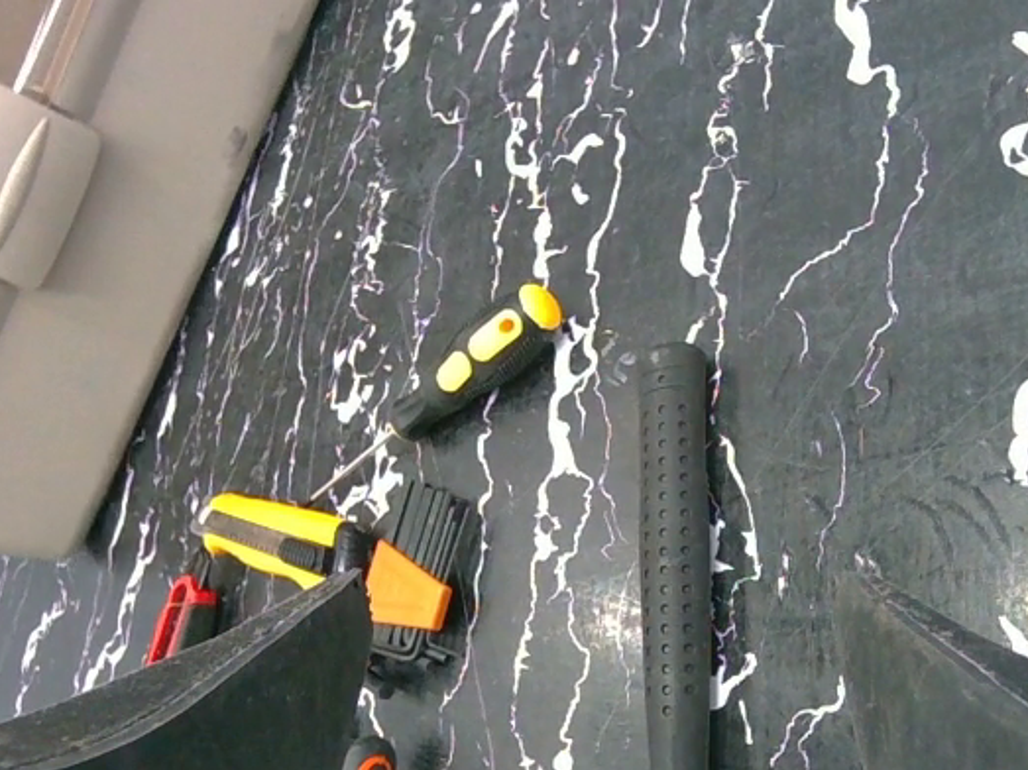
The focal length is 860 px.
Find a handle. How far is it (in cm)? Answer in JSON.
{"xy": [675, 558], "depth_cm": 23.4}
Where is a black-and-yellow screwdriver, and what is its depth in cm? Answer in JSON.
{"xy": [502, 342], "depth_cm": 29.0}
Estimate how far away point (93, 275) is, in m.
0.481
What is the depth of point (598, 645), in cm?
25.9
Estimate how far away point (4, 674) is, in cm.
56.8
